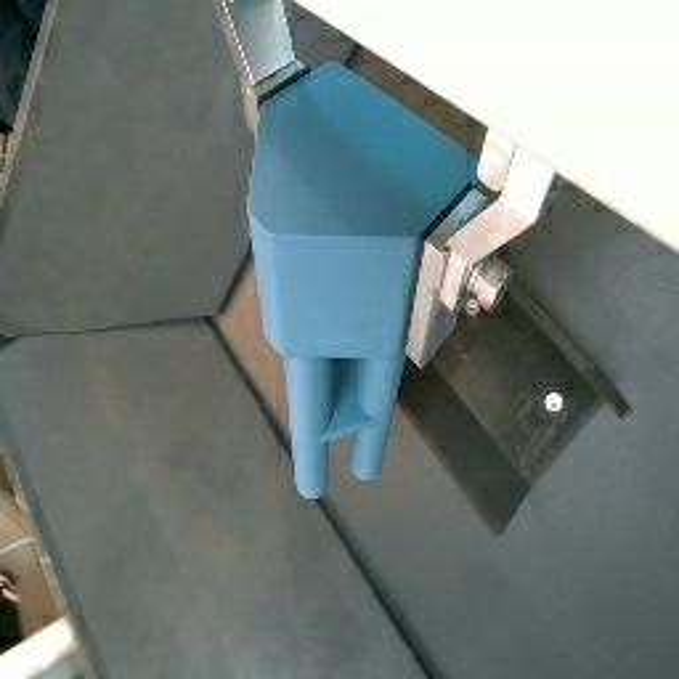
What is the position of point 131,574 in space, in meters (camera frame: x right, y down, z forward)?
(-0.172, 0.152, 0.353)

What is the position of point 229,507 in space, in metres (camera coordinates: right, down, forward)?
(-0.094, 0.116, 0.379)

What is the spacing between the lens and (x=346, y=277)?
11.8cm

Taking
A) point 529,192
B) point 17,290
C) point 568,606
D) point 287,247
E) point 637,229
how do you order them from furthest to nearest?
1. point 17,290
2. point 568,606
3. point 637,229
4. point 287,247
5. point 529,192

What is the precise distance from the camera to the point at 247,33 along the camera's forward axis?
0.125 meters

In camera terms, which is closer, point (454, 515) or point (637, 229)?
point (637, 229)

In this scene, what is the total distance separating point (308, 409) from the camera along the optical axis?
0.173 meters

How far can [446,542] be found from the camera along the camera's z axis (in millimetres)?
338

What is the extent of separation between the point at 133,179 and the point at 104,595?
0.276 m

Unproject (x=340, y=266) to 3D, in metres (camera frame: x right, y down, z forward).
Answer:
(0.003, -0.015, 0.115)

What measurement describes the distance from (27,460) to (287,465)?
24.2 centimetres

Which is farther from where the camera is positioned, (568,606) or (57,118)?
(57,118)

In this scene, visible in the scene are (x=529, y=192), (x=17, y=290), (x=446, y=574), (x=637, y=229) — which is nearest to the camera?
(x=529, y=192)

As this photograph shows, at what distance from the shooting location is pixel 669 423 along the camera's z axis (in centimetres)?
26.5

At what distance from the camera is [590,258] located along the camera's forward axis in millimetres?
282

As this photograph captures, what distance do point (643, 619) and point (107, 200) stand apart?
1.627 ft

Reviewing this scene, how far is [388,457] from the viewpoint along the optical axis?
14.19 inches

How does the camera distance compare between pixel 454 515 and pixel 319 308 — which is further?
pixel 454 515

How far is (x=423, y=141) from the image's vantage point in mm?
126

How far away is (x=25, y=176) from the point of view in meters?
0.371

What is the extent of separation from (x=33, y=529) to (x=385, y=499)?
1.037 ft

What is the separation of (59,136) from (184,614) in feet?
1.079

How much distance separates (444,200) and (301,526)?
0.311m
